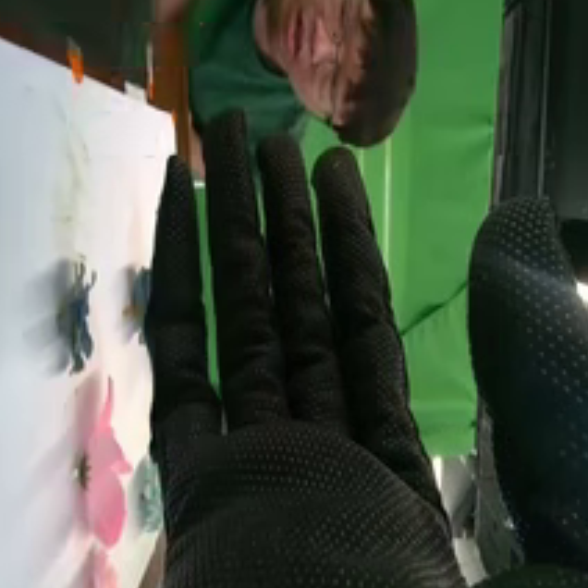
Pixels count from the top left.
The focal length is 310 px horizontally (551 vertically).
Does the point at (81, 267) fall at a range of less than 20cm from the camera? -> Nope
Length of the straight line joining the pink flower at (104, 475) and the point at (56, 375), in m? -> 0.06
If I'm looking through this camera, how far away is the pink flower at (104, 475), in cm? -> 24
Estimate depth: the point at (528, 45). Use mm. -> 2449
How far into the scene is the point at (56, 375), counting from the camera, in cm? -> 23
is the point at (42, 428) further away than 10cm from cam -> Yep
